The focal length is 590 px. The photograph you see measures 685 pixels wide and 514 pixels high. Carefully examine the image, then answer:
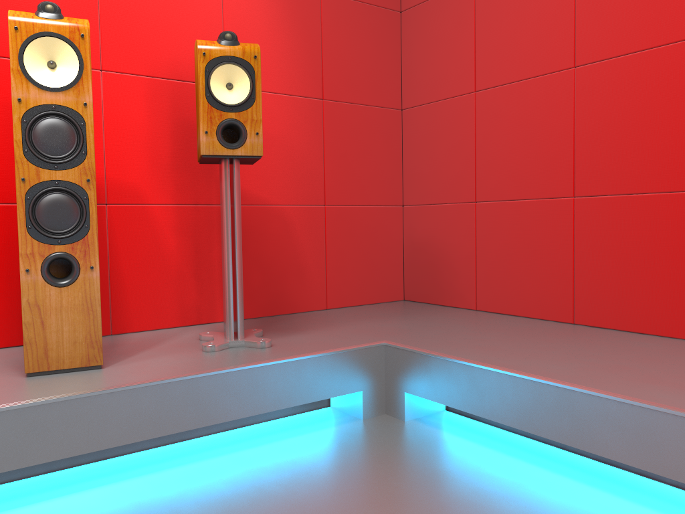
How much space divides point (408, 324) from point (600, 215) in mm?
843

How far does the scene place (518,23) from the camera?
8.17 ft

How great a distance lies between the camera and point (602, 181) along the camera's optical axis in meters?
2.22

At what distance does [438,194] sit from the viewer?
2913 mm

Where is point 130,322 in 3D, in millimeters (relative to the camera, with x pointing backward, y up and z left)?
(-2316, -255, 829)

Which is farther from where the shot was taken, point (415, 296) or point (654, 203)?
point (415, 296)

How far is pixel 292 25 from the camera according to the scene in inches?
106

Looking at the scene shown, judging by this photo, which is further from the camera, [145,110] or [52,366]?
[145,110]

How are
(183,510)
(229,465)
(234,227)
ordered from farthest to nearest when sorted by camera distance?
1. (234,227)
2. (229,465)
3. (183,510)

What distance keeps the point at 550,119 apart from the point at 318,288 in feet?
4.15

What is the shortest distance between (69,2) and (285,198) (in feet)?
3.71

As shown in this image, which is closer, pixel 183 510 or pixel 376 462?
pixel 183 510

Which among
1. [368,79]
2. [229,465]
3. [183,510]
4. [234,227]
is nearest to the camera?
[183,510]

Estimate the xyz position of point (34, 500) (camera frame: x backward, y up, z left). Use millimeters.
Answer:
(-1453, -596, 754)

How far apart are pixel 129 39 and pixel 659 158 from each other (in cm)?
199

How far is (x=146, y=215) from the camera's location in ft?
7.67

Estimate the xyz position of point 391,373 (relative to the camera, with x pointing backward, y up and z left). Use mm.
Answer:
(-2024, -398, -168)

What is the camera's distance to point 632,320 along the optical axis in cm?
215

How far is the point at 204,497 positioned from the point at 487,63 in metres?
2.11

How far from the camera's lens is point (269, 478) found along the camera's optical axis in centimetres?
156

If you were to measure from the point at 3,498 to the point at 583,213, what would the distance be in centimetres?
210

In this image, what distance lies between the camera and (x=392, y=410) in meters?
2.03

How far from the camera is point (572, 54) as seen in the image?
2.30m
